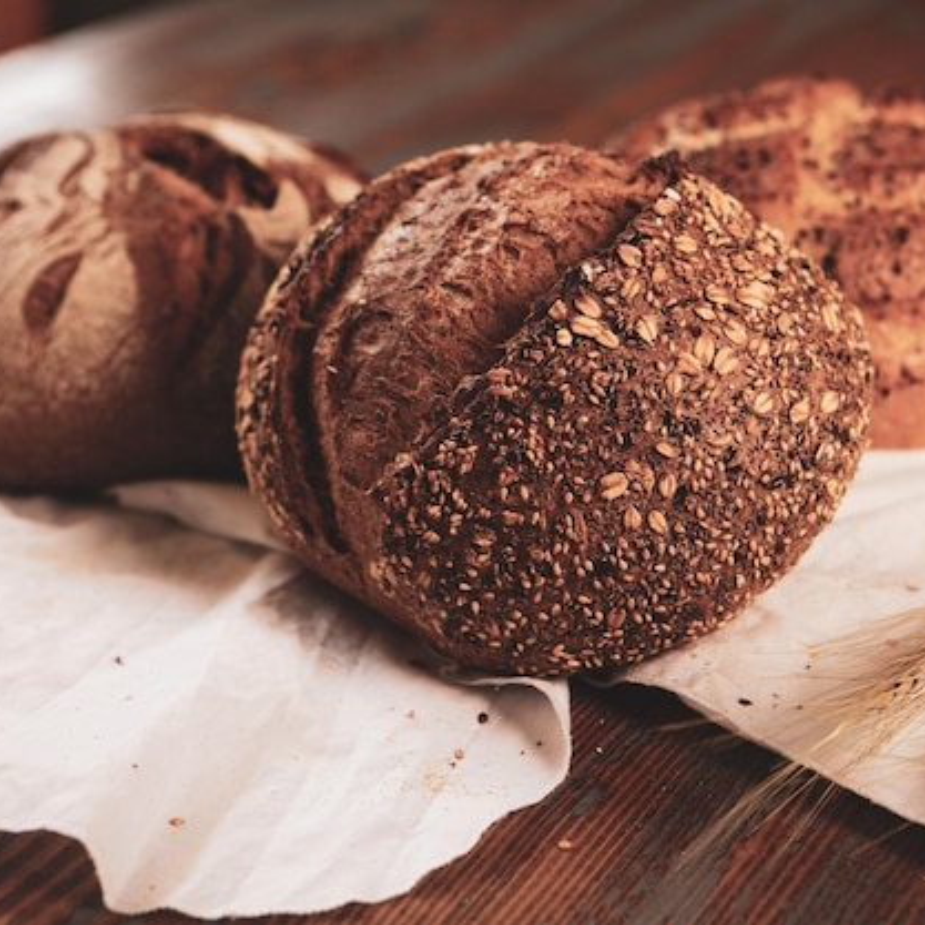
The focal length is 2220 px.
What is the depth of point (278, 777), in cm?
66.8
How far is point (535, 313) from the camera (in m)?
0.67
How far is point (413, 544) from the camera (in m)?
0.67
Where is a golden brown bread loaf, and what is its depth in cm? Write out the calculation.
Position in the image: (553, 402)
Edge pixels: (242, 393), (863, 415)
Size in pixels = √((863 - 242)² + (415 - 393)²) = 621 px
Real size ≈ 19.0 cm
Depth = focal length · real size / size in pixels = 2220 · 19.0 / 621 = 67.9 cm
